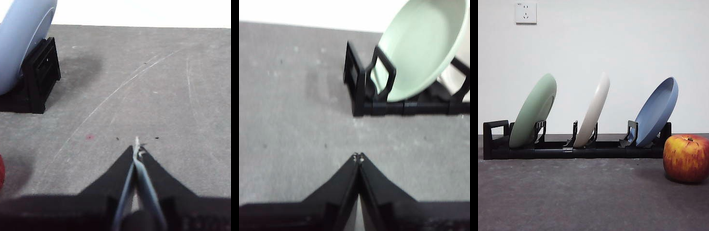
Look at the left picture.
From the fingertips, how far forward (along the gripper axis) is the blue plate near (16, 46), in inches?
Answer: 6.4
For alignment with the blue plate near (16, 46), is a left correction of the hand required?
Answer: Yes.
